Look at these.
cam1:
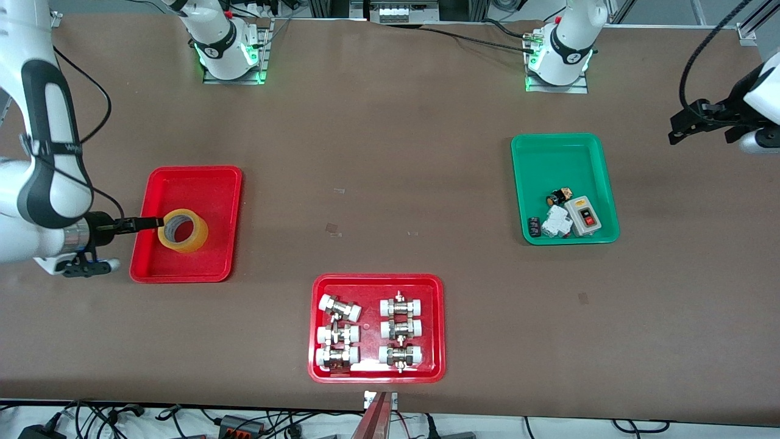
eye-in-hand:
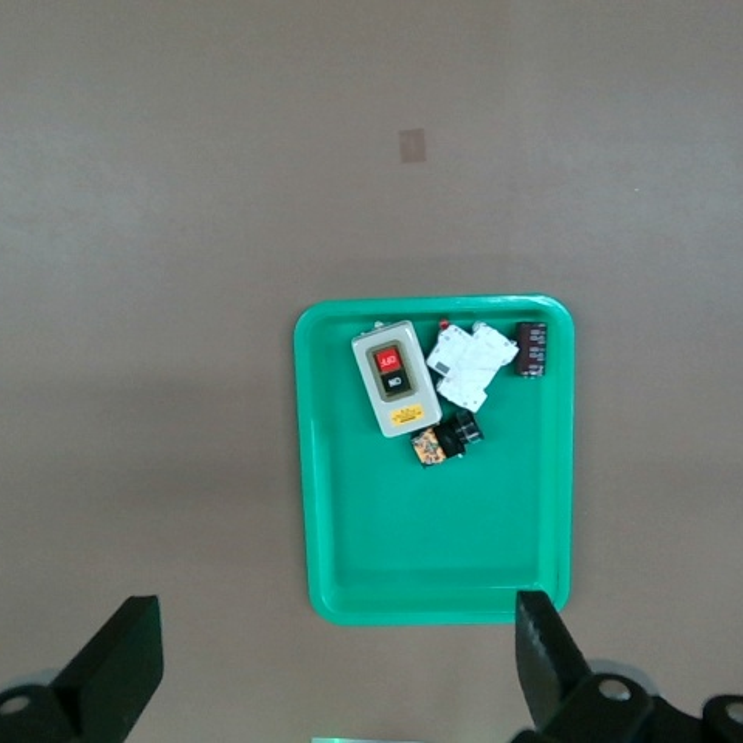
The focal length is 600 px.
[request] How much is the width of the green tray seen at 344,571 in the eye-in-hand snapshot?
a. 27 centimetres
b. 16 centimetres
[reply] a. 27 centimetres
